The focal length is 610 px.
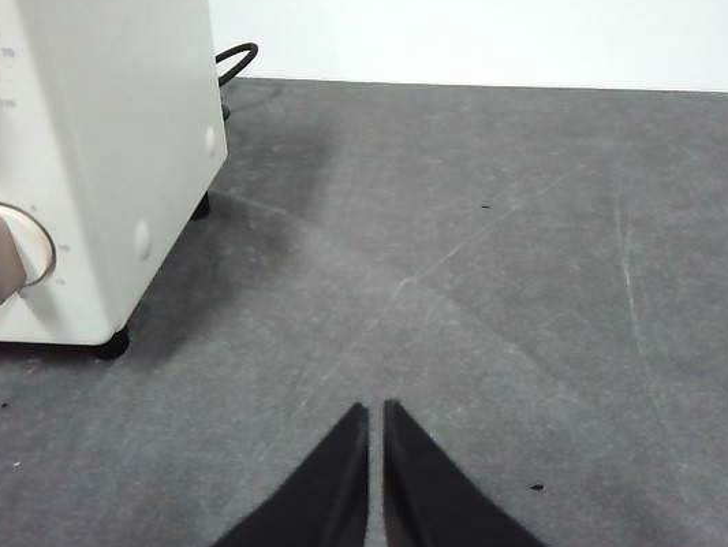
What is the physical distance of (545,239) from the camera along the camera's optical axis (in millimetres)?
401

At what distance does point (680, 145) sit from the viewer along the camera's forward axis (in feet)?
1.763

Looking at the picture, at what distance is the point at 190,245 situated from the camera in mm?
390

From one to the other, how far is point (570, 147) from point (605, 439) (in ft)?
1.085

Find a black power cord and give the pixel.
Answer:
(235, 62)

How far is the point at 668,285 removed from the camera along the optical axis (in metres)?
0.360

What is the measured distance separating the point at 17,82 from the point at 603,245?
1.092 feet

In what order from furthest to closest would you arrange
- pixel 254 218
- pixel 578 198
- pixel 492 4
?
pixel 492 4 → pixel 578 198 → pixel 254 218

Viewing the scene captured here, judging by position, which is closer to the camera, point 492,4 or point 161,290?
point 161,290

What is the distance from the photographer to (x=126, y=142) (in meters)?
0.269

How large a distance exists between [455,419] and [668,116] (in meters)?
0.467

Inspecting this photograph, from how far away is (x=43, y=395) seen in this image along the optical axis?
282 mm

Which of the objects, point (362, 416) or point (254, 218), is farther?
point (254, 218)

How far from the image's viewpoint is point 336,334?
0.320 meters

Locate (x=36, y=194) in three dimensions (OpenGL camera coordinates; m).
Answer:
(-0.121, 0.029, -0.230)

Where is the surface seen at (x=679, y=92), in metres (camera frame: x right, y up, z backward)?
(0.339, 0.194, -0.660)

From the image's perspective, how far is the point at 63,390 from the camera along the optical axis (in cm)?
28.5

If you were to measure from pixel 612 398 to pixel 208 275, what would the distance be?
0.748 feet
